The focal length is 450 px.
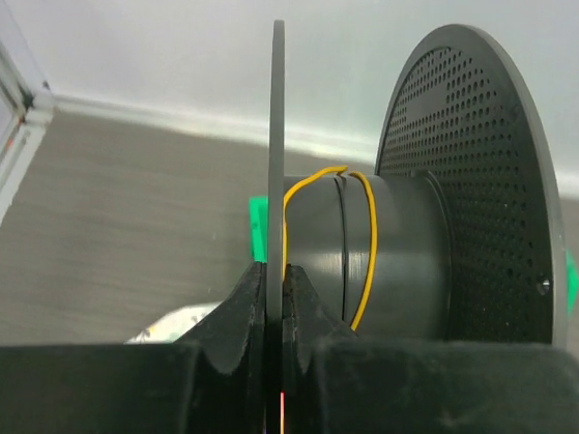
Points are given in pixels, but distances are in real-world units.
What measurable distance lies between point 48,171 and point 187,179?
0.191 m

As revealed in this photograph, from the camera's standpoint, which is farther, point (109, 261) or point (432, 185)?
point (109, 261)

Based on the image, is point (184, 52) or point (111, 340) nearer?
point (111, 340)

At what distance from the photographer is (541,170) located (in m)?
0.115

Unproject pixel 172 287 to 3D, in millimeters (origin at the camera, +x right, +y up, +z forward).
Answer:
(-143, -86, 543)

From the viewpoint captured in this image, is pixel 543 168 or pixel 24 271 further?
pixel 24 271

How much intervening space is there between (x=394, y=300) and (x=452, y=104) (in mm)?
77

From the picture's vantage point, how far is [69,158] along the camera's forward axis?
2.018ft

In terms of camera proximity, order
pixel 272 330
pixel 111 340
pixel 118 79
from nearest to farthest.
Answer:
pixel 272 330, pixel 111 340, pixel 118 79

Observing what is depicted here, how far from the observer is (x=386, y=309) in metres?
0.164

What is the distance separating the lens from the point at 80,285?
1.753 feet

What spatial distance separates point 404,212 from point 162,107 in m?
0.570

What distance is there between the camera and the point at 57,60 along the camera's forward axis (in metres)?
0.615

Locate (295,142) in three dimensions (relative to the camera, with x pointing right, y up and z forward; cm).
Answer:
(0.9, 11.1, 66.9)

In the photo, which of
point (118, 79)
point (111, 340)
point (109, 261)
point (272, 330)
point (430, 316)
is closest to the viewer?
point (272, 330)

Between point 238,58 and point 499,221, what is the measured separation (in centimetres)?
49.8

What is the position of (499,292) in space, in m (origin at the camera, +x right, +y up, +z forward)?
(0.061, -0.022, 0.131)

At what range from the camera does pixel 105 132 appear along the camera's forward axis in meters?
0.642

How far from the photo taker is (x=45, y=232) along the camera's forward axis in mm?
562

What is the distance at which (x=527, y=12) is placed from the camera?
0.465 meters

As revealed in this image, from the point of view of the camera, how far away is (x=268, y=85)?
604mm

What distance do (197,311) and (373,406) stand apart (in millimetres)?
497
